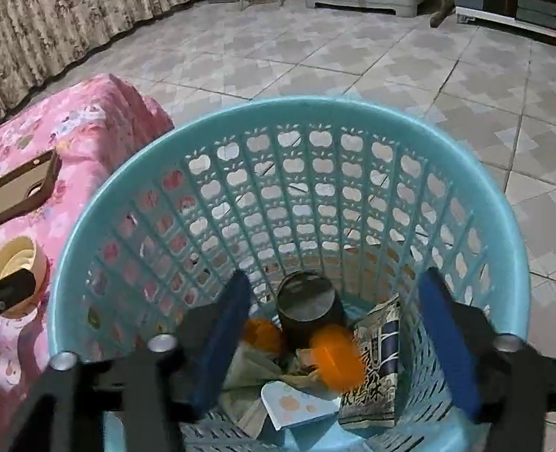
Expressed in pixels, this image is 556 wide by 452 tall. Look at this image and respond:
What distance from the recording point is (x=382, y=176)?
241 millimetres

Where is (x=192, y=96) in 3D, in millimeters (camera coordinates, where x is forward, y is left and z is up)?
(1348, 358, 507)

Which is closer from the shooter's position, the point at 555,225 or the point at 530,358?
the point at 530,358

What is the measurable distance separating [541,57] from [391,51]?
718 millimetres

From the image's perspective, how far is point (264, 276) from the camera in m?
0.345

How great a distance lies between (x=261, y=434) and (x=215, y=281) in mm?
145

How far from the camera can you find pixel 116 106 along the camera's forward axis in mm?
419

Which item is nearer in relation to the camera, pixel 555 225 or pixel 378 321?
pixel 378 321

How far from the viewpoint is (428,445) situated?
100 mm

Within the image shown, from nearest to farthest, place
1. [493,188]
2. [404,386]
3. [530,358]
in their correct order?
1. [530,358]
2. [493,188]
3. [404,386]

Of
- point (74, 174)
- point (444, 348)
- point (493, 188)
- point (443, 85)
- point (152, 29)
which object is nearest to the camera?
point (444, 348)

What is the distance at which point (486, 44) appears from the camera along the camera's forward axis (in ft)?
4.127

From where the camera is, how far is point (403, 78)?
3.798 ft

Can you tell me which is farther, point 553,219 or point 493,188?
point 553,219

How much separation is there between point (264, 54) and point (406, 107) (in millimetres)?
775

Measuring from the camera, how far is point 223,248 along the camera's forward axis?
12.03 inches

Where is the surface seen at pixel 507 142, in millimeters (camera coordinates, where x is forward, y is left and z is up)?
(849, -653, 228)

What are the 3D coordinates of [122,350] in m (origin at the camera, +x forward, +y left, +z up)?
(0.201, 0.099, -0.080)

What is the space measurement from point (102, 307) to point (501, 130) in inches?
42.56

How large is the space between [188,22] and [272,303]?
2.425m

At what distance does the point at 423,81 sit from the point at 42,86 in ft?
8.311

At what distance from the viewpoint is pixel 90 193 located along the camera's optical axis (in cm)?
26.7

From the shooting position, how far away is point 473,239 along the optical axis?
169 millimetres
